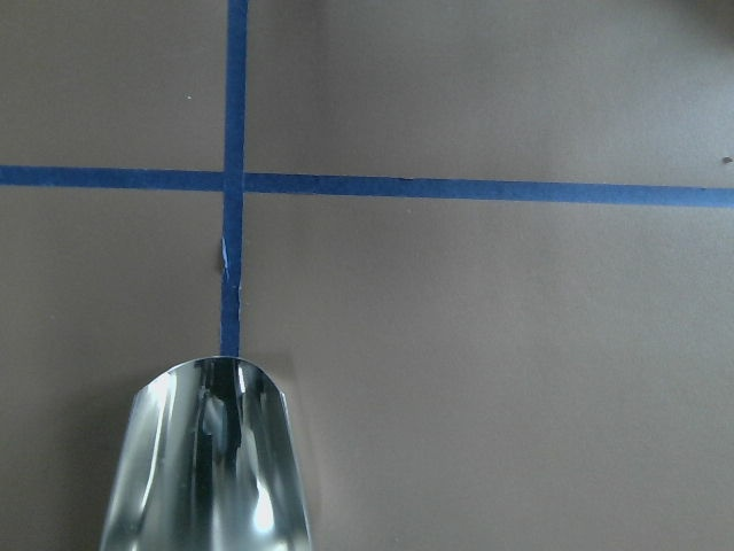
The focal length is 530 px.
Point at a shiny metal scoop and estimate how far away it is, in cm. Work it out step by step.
Location: (208, 459)
Opposite edges: (122, 454), (293, 454)
Size in pixels = 293 − 122 = 171 px
Real size ≈ 8.0 cm
Distance from the camera = focal length × real size / size in pixels = 530 × 8.0 / 171 = 24.8 cm
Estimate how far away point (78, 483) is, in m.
0.27
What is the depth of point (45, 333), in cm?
27.1
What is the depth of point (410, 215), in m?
0.28
